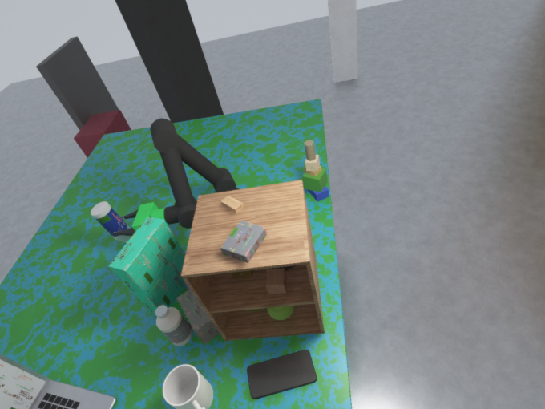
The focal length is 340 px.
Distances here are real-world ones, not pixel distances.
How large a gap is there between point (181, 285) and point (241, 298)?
31.0 cm

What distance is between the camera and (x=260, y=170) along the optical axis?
1.342 meters

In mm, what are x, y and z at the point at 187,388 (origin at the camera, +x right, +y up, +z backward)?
(-204, -436, -800)

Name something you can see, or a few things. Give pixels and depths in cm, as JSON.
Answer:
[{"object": "block", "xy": [315, 181], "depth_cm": 111.2}, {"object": "bottle", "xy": [173, 325], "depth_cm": 82.4}, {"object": "phone", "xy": [280, 374], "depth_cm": 78.0}]

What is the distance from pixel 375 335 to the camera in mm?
1491

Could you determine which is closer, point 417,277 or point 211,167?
point 211,167

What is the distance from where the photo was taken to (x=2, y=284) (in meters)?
1.175

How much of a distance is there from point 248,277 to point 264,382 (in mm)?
238

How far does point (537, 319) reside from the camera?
1.417m

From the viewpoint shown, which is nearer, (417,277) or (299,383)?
(299,383)

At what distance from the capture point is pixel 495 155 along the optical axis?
6.949 feet

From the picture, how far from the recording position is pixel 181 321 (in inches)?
33.37

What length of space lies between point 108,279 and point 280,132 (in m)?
0.893

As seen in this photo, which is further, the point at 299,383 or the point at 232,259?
the point at 299,383

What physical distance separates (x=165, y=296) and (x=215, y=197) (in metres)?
0.345

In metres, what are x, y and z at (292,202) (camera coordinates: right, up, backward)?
(0.041, 0.004, -0.749)

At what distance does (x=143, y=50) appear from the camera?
188.9cm

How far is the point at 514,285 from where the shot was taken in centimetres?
153.2
